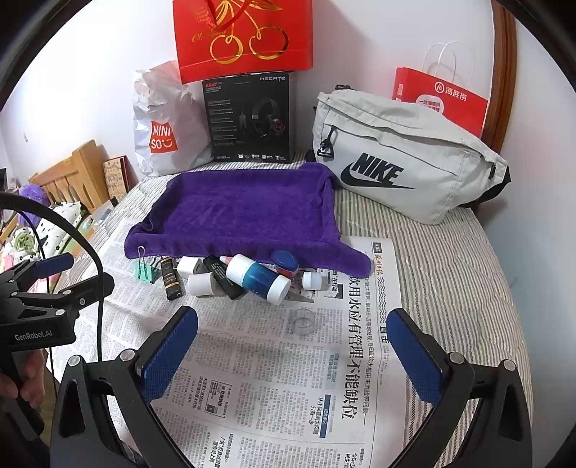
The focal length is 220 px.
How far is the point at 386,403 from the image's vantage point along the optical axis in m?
0.17

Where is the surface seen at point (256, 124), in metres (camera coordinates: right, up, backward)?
(-0.084, 0.283, -0.461)

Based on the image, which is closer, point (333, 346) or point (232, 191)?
point (333, 346)

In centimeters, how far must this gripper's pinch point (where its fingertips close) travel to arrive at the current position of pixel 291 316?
13.5

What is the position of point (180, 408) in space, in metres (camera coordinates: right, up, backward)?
(-0.121, -0.176, -0.167)

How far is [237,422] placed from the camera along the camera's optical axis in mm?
165

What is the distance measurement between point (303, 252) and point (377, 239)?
126mm

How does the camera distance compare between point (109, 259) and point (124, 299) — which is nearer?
point (124, 299)

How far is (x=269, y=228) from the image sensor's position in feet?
1.17

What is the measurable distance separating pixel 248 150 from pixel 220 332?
17.44 inches

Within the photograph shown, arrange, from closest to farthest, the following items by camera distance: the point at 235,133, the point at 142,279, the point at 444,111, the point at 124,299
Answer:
the point at 124,299 → the point at 142,279 → the point at 444,111 → the point at 235,133

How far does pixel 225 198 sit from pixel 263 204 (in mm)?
83

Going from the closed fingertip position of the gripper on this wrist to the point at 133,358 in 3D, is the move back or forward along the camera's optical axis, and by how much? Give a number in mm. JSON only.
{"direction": "back", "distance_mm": 70}

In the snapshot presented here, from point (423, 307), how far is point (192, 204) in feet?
1.46

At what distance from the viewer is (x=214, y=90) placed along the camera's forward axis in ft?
1.32

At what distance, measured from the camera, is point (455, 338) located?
0.704 ft

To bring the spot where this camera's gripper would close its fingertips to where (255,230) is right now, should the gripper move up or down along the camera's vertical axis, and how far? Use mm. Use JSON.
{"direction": "up", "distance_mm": 60}

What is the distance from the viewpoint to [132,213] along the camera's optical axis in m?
0.42

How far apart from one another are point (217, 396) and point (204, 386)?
1.9cm

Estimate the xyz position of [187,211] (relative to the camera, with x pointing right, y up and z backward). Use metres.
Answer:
(-0.205, 0.065, -0.396)

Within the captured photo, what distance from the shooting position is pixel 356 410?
0.567 ft

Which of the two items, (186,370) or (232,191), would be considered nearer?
(186,370)

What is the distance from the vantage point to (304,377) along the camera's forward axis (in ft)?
0.66

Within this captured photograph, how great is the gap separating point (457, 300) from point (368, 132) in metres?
0.32

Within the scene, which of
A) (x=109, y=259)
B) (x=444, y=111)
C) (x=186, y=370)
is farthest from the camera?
(x=444, y=111)

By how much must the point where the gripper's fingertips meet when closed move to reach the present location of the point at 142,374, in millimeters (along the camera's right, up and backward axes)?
(-54, -9, 75)

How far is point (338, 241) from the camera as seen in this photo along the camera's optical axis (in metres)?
0.28
